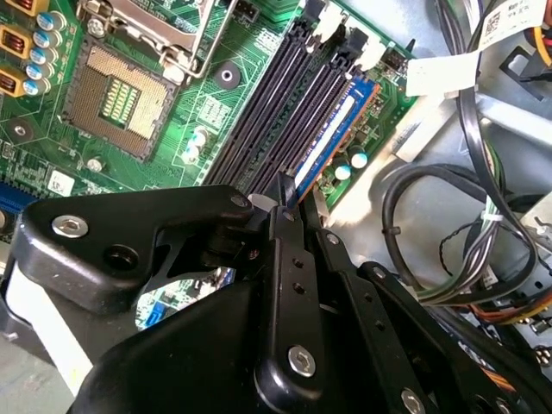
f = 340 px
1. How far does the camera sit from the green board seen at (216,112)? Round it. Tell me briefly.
The depth of the green board seen at (216,112) is 16 centimeters.
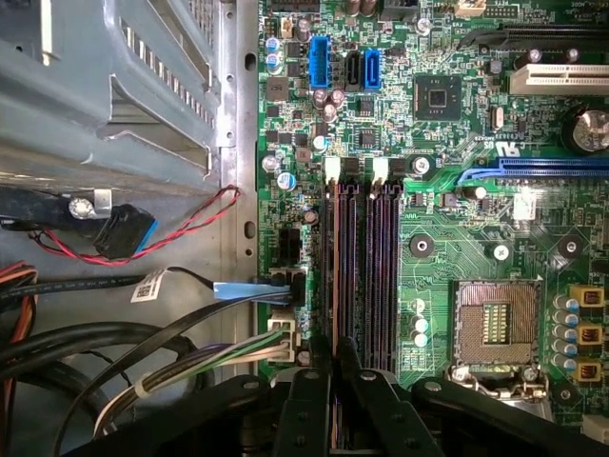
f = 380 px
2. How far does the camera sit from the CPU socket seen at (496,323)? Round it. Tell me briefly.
The depth of the CPU socket seen at (496,323) is 18 centimeters.
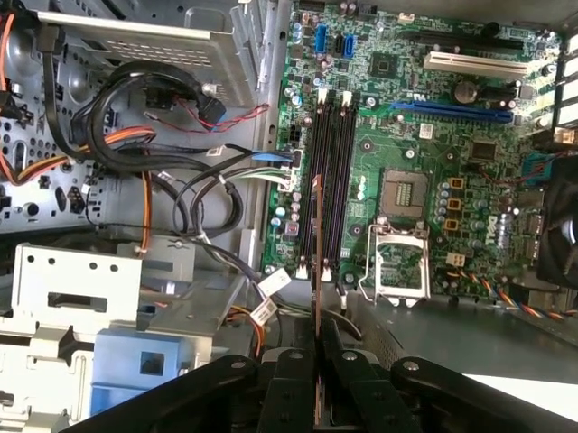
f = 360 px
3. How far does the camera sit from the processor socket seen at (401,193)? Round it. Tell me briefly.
The depth of the processor socket seen at (401,193) is 32 centimeters.
